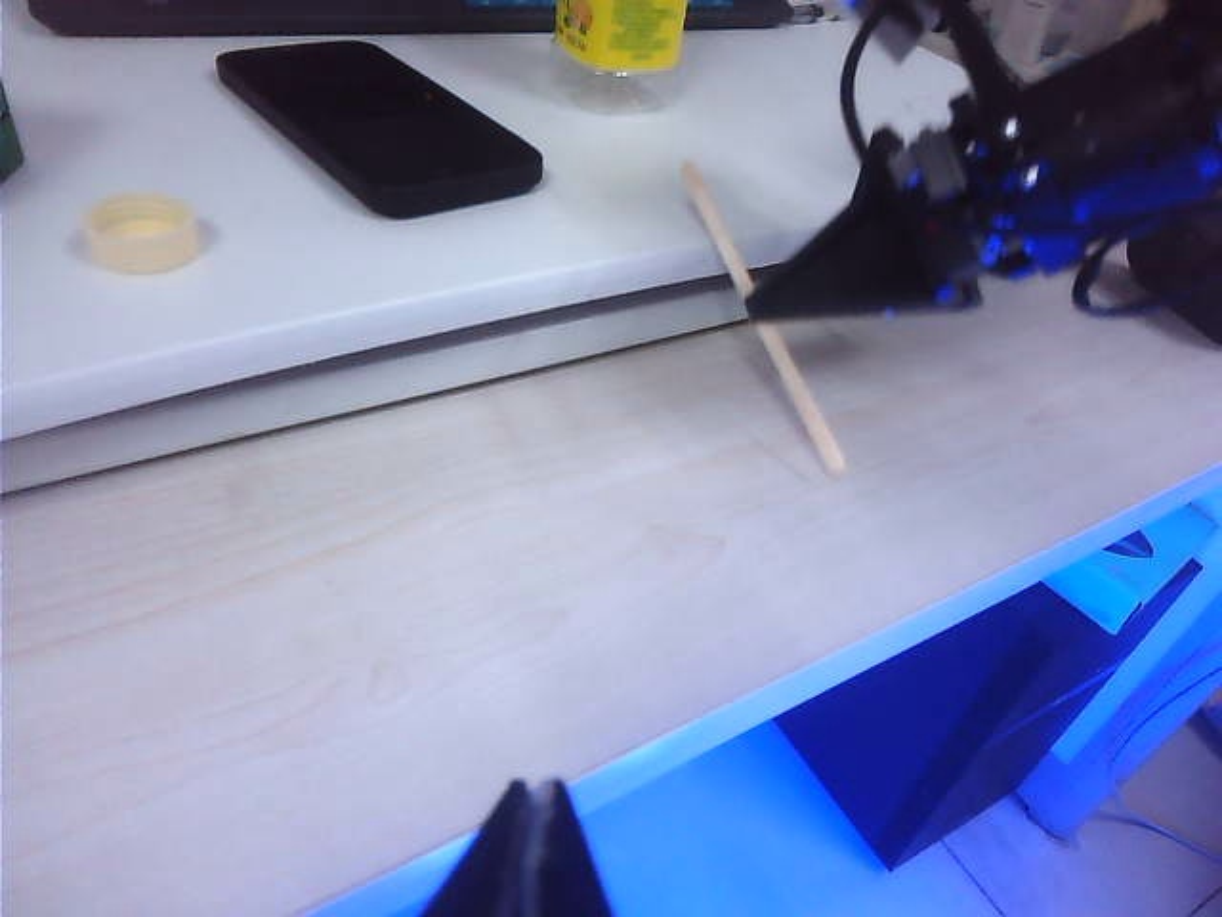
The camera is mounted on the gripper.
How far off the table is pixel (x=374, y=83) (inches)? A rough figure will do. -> around 3 inches
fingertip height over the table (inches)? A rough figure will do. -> around 5 inches
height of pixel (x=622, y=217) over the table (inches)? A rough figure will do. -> around 2 inches
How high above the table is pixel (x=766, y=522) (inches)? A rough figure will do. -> around 0 inches
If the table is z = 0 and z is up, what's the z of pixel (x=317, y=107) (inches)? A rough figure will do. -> around 3 inches
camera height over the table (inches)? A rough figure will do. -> around 9 inches
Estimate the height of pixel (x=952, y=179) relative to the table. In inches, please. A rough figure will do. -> around 5 inches
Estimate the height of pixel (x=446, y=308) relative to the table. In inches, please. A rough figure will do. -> around 2 inches
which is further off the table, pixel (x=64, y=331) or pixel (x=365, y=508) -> pixel (x=64, y=331)
